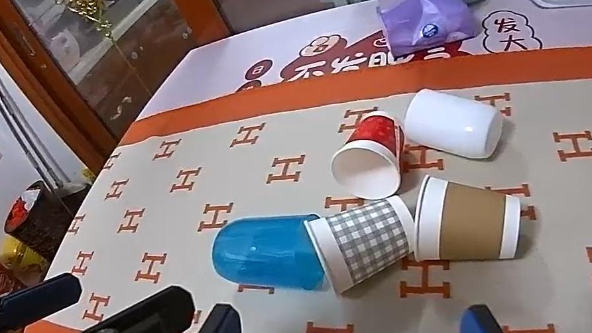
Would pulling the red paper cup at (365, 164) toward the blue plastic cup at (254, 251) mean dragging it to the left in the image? yes
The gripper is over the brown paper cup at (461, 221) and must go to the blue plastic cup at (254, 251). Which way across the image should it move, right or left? left
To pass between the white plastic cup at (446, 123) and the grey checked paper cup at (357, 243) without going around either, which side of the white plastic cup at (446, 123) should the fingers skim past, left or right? left
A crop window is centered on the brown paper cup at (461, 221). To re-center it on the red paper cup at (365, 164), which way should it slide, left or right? left
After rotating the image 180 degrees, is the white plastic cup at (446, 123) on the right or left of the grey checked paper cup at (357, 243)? left
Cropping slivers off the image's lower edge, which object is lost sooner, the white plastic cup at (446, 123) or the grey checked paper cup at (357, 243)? the grey checked paper cup
